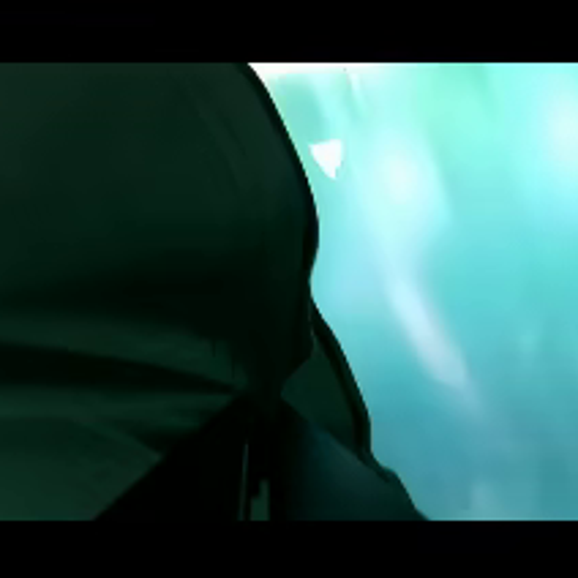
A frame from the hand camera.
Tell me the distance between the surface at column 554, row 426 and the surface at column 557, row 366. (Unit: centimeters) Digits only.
2.5

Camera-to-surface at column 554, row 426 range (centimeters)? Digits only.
23.3

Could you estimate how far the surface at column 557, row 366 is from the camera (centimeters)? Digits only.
22.4

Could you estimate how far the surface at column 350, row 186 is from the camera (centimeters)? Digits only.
21.7

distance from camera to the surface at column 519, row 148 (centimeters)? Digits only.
19.7

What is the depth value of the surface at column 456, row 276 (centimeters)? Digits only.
22.0

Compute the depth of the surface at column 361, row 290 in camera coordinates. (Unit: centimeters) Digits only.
23.1

